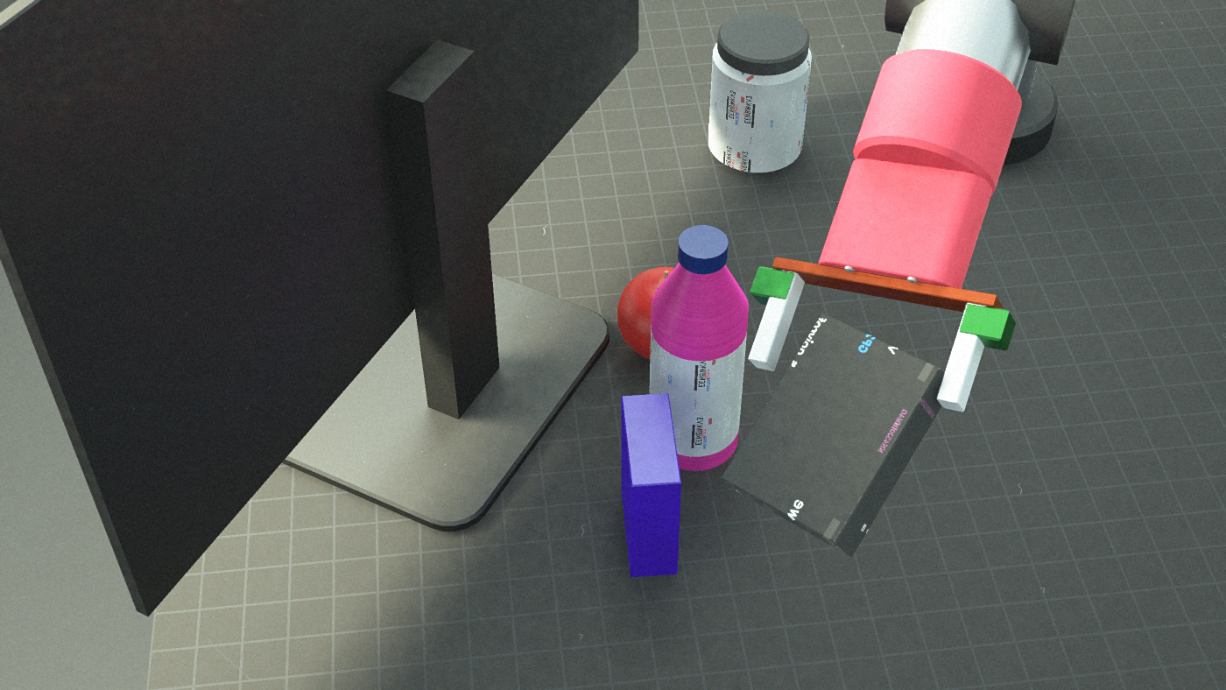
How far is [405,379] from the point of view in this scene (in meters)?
1.103

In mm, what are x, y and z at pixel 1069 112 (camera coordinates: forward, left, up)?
(1326, -385, 196)

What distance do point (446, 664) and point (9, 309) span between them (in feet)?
5.176

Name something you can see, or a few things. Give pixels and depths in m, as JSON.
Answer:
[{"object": "monitor", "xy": [290, 248], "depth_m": 0.859}]

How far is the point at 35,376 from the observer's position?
7.248 feet

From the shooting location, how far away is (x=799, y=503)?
756mm

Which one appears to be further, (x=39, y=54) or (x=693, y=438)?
(x=693, y=438)

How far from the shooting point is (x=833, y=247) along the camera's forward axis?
2.622 ft

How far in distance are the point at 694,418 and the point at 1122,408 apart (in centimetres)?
31.1

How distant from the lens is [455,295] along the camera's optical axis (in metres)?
1.006

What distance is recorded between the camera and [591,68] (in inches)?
45.10

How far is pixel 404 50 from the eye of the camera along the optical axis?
897 mm

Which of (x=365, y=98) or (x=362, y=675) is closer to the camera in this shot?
(x=365, y=98)

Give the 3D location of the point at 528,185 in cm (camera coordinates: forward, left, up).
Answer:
(126.3, 6.8, 12.8)

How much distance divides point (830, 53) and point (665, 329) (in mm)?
505

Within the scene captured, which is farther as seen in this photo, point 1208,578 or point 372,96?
point 1208,578

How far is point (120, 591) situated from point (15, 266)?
1.381m

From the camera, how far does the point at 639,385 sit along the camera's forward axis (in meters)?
1.112
